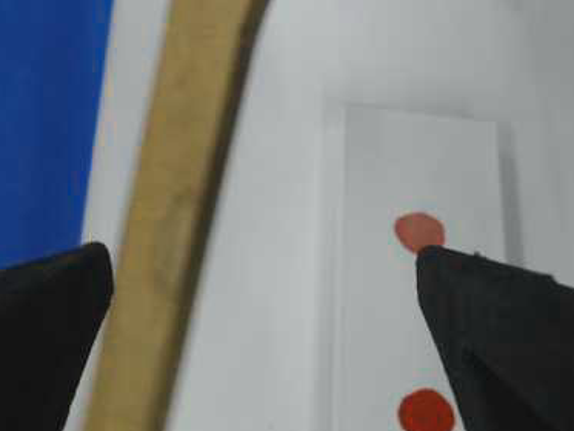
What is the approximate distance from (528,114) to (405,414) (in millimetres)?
138

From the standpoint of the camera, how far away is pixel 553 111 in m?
0.380

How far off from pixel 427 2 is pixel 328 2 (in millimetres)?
40

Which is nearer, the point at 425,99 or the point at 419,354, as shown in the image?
the point at 419,354

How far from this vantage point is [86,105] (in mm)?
360

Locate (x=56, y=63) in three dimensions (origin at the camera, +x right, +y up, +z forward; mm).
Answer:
(-85, 56, 367)

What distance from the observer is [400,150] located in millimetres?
337

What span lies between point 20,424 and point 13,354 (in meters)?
0.019

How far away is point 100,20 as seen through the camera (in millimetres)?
378

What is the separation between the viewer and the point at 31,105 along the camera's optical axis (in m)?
0.357

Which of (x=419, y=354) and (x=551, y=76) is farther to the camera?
(x=551, y=76)

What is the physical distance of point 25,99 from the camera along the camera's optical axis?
0.359 meters

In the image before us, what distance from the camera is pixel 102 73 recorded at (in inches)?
14.43

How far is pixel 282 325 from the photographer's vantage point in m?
0.328

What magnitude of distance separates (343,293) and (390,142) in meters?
0.058

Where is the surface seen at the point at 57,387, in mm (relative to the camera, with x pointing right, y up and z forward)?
(-33, -25, 144)

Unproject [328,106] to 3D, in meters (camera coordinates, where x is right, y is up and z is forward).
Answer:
(0.015, 0.040, 0.370)

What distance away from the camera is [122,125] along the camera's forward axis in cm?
35.7

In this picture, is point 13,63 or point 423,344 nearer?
point 423,344

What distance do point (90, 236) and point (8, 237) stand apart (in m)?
0.027

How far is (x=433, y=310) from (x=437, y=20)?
10.25 inches
